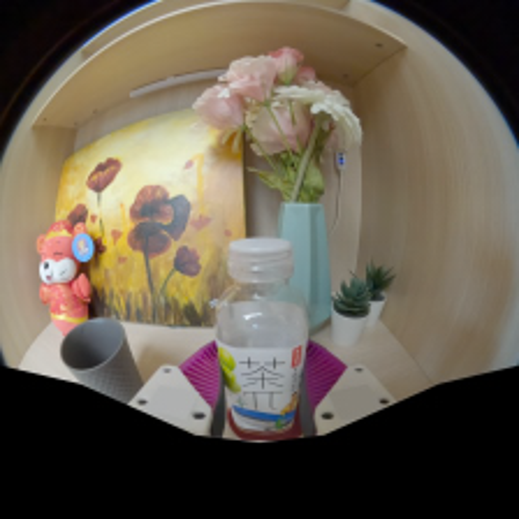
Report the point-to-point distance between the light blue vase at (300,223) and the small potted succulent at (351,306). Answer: Roughly 14.1 cm.
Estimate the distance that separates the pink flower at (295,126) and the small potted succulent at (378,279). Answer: Roughly 25.4 cm.
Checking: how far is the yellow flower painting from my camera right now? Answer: Roughly 29.5 cm.
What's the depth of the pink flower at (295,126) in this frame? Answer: Roughly 20.2 cm.
